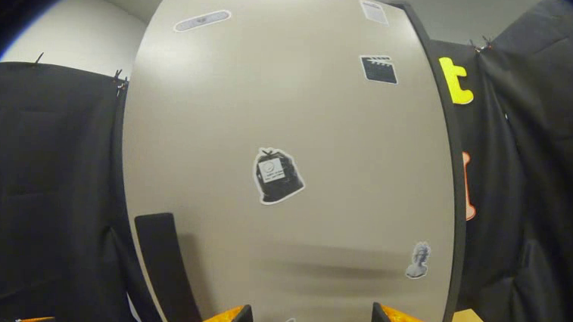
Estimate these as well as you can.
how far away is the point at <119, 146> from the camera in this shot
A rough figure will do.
Close to 967 millimeters.
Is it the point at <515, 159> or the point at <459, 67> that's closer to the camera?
The point at <515, 159> is closer.
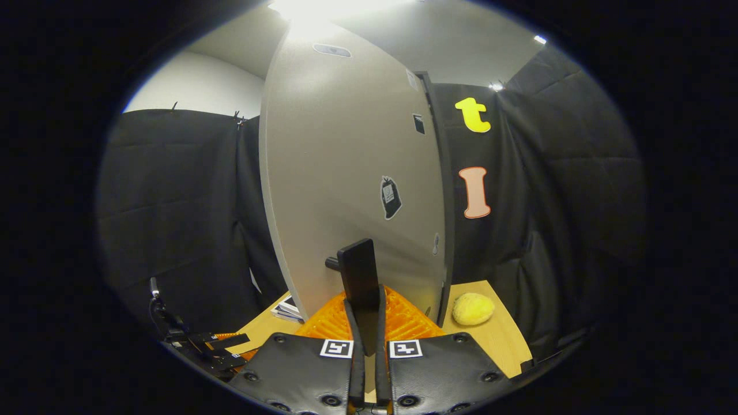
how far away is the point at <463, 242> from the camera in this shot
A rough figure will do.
Close to 950 millimeters.
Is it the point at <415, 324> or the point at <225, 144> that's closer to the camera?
The point at <415, 324> is closer.
